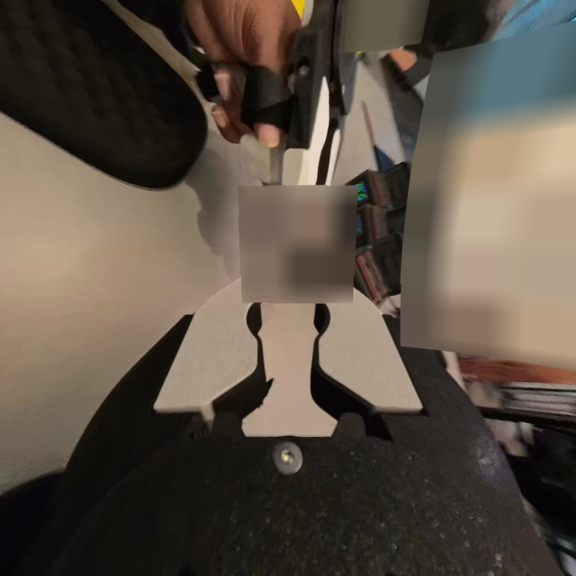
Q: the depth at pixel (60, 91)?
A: 154 mm
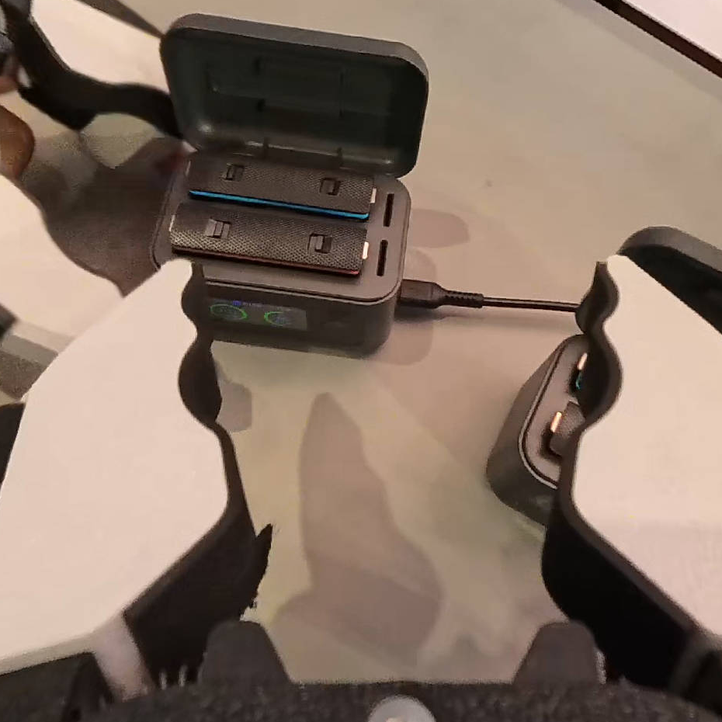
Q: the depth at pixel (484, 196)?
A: 254 mm
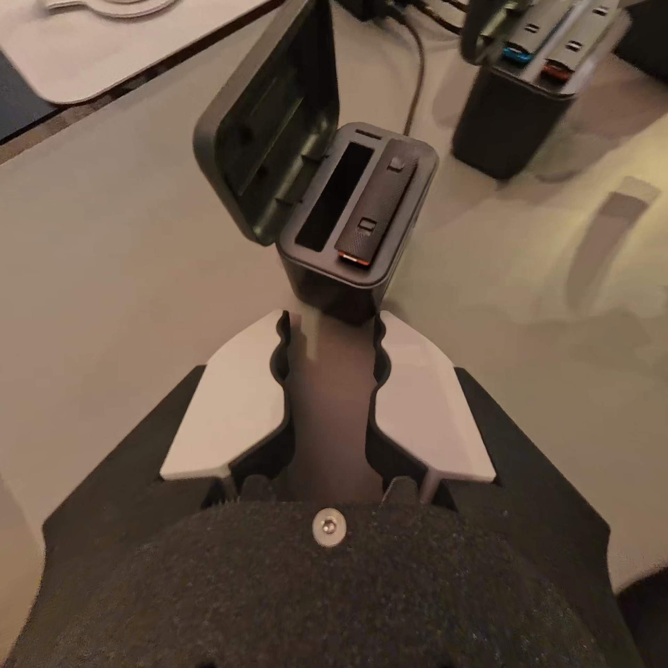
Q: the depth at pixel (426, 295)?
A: 155 mm
